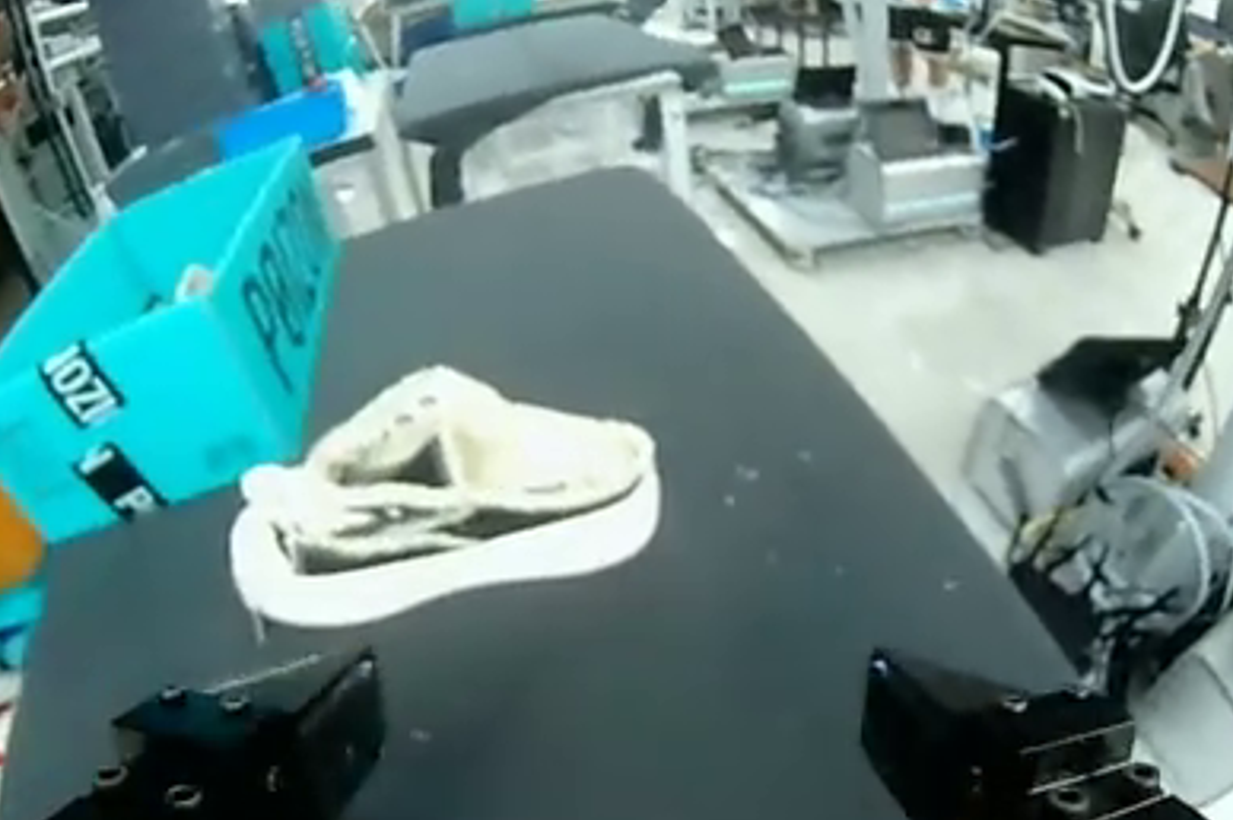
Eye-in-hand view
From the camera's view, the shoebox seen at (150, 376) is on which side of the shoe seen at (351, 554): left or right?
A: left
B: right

A: left

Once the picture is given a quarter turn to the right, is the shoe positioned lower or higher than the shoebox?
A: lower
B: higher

A: lower

